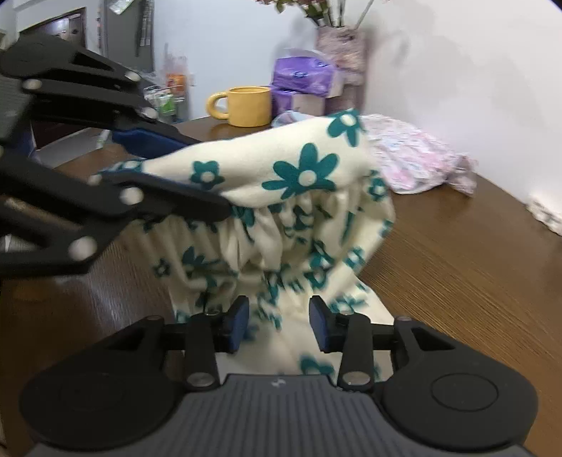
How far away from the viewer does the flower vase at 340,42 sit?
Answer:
I'd estimate 496 mm.
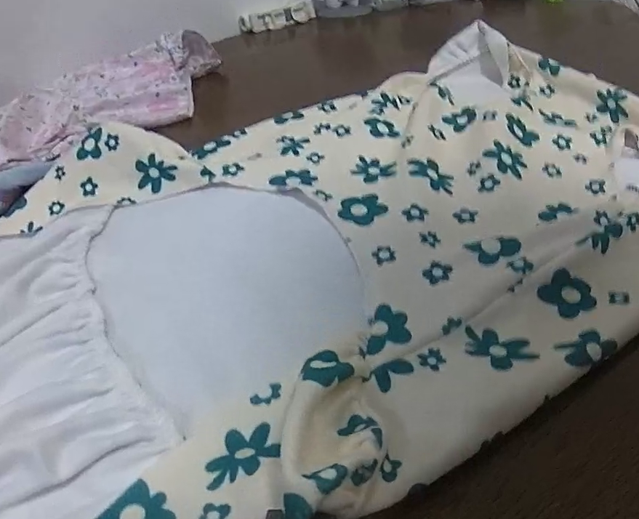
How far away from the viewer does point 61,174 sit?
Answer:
I'd estimate 377 mm.
